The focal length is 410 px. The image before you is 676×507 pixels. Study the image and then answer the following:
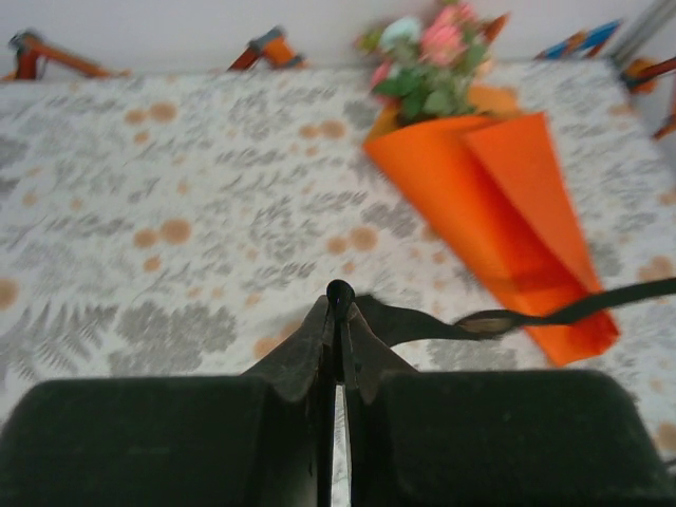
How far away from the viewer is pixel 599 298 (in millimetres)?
562

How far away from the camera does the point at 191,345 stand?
513mm

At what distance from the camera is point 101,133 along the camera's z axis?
601 millimetres

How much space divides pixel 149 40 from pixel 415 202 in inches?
18.60

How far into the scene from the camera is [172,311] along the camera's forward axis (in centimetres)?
52.4

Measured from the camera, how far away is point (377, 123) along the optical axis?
2.254 ft

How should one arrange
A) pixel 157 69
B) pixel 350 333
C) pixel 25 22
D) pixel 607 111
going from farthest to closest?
pixel 607 111, pixel 157 69, pixel 25 22, pixel 350 333

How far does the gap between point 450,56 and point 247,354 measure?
51.4cm

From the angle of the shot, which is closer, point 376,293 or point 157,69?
point 376,293

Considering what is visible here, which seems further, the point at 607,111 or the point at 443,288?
the point at 607,111

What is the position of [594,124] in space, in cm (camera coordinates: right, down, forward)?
(49.4, -24.7, 77.7)

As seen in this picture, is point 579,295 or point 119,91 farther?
point 119,91

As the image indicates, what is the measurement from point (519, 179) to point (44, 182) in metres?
0.662

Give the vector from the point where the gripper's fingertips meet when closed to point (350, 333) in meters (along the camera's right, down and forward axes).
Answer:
(0.003, 0.002, -0.043)

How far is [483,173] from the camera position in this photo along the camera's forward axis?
1.933ft

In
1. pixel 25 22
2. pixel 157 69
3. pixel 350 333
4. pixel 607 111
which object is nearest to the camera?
pixel 350 333

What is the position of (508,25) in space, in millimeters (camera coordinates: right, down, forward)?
(321, -421, 754)

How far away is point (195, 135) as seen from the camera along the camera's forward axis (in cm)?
62.6

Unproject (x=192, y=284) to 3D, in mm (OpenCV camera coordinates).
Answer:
(-185, 40, 541)

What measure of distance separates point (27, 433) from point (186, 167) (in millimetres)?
620

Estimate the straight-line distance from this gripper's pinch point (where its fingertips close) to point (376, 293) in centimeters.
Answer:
43.5

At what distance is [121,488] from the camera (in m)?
0.029

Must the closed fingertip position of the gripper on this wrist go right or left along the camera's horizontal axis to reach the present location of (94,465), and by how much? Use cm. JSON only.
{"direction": "left", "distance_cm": 1.9}

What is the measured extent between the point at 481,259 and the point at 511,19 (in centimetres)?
47.2

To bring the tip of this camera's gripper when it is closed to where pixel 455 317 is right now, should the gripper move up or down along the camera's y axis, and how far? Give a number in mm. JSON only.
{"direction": "down", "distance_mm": 70}

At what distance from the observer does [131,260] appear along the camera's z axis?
0.540 meters

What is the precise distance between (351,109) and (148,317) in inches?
17.78
